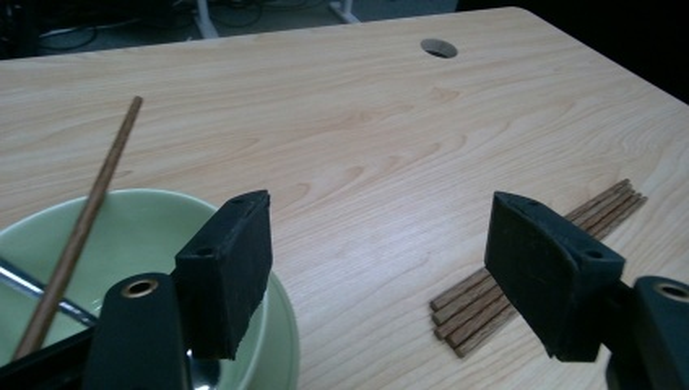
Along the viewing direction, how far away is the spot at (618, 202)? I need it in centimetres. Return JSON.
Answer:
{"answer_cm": 30.6}
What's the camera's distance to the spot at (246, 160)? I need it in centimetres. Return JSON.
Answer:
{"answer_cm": 28.3}
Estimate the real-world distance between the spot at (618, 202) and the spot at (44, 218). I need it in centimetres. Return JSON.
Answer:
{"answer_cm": 40.0}
